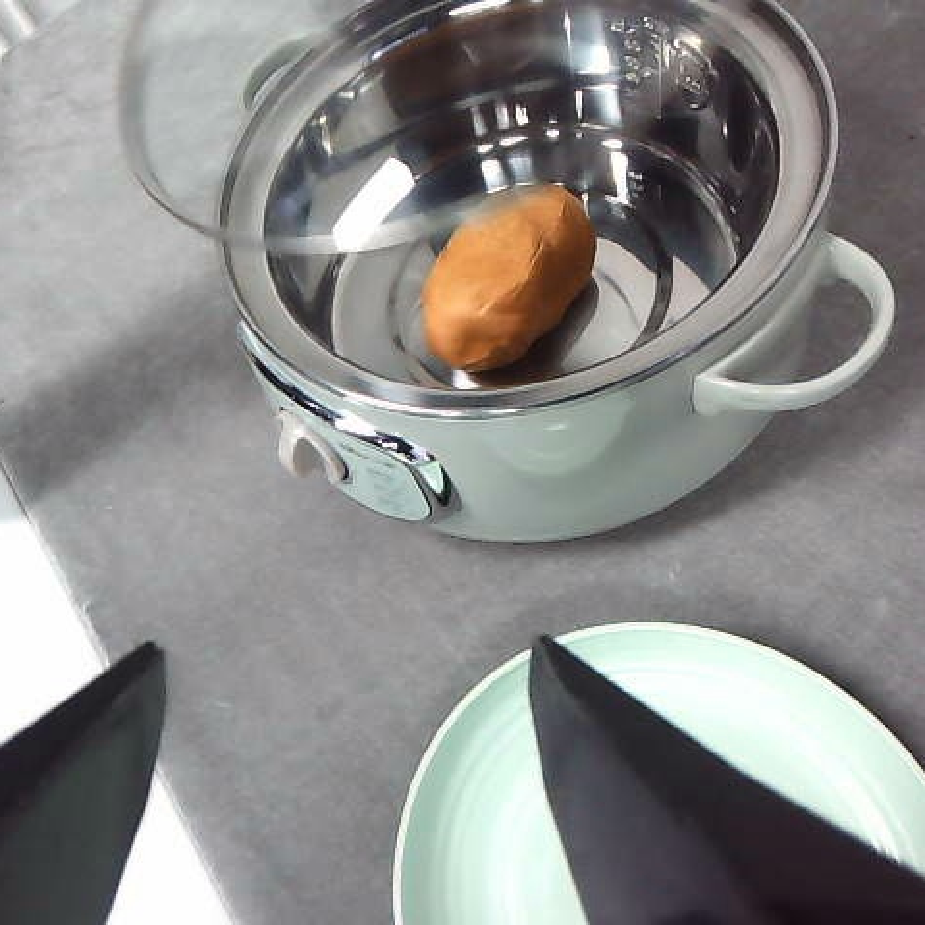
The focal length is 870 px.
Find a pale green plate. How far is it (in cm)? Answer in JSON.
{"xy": [478, 856], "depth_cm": 35.3}
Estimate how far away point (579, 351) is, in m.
0.412
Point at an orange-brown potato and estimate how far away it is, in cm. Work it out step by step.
Pixel: (513, 268)
Edge pixels: (449, 362), (567, 191)
Size in pixels = √((567 − 449)² + (362 − 191)²) = 208 px
Physical size ≈ 8.9 cm
Depth = focal length × physical size / size in pixels = 870 × 8.9 / 208 = 37.2 cm
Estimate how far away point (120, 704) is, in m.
0.103
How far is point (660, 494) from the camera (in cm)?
35.9
